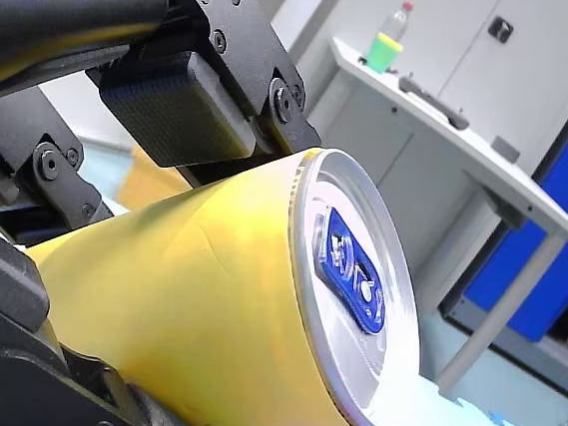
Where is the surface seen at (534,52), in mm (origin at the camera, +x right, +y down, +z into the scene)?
(938, -602, 2246)

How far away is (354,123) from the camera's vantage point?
7.700ft

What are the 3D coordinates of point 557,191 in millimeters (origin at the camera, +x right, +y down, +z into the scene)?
(1071, -97, 2406)

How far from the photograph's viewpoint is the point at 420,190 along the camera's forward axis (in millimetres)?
2417

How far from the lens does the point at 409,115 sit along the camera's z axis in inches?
62.56

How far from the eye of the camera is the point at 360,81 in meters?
1.568

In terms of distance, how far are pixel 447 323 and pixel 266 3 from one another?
146.1 centimetres

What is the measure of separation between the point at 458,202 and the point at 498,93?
1.442ft

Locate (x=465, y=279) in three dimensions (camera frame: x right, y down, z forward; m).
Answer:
(0.711, 0.252, 2.537)

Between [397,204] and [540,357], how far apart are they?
3.381 feet

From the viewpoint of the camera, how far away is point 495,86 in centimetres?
229.2

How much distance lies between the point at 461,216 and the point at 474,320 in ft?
1.525

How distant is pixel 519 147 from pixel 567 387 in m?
1.215

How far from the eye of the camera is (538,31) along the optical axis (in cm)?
222.0

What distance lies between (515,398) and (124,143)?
1.733 metres

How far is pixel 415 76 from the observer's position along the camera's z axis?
7.531 ft

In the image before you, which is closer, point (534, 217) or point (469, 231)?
point (534, 217)

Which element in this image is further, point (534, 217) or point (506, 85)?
point (506, 85)

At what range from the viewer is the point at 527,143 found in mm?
2359

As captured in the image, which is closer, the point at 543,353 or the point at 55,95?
the point at 55,95

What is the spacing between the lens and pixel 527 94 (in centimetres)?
229.9
